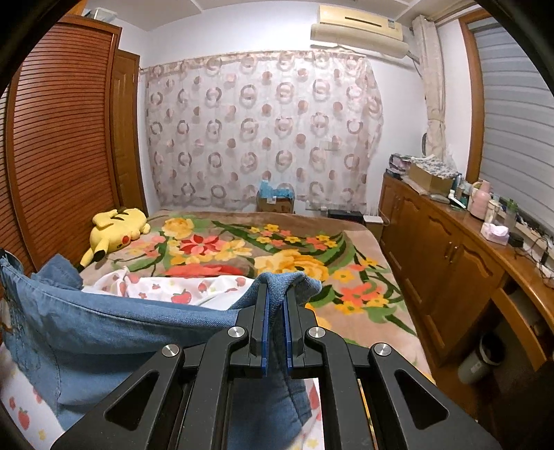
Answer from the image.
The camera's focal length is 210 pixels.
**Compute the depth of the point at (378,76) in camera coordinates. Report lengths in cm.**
134 cm

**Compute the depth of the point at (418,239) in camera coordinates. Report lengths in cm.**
119 cm

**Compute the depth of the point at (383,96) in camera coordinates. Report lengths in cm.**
142 cm

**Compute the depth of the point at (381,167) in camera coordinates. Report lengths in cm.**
172 cm

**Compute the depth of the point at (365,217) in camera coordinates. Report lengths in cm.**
185 cm

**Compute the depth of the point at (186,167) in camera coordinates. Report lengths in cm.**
187 cm

